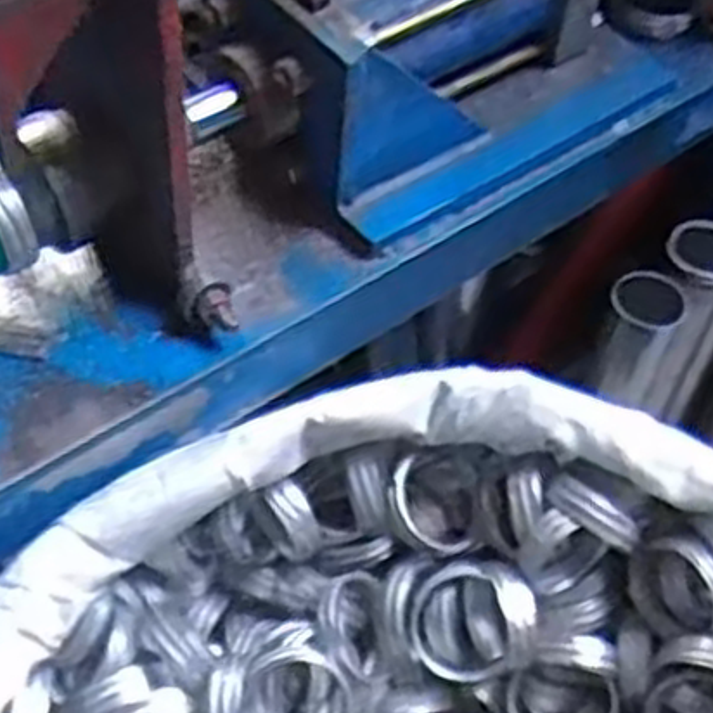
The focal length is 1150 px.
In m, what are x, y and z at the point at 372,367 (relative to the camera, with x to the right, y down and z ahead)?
(0.014, 0.010, 0.967)

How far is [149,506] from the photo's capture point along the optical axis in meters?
0.55

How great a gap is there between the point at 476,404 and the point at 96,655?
0.740ft

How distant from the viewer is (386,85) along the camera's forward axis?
22.82 inches

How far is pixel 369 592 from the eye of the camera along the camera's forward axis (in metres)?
0.61

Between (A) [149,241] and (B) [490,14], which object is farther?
(B) [490,14]

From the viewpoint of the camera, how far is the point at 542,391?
576 millimetres

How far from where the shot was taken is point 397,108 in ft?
1.97

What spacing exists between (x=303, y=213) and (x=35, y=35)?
213 millimetres

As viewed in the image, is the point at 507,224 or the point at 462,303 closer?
the point at 507,224

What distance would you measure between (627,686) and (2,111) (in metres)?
0.41

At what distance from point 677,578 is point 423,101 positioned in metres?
0.28

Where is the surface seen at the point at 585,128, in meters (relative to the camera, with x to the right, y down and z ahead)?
(0.134, -0.133, 0.683)

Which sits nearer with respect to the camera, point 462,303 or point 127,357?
point 127,357

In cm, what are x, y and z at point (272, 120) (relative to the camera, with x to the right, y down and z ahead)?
(-4.3, -12.0, 59.9)

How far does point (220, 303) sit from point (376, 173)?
0.11 m

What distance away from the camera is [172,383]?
1.820 feet

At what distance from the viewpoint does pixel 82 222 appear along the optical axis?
0.54 metres

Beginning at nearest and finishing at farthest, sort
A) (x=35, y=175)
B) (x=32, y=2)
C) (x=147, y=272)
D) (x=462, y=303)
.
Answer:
(x=32, y=2) → (x=35, y=175) → (x=147, y=272) → (x=462, y=303)

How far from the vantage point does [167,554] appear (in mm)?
590

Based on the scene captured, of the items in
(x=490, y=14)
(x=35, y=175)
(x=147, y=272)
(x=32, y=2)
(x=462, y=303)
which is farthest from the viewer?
(x=462, y=303)

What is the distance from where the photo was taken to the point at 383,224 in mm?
623

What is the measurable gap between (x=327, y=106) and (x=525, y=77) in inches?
6.68
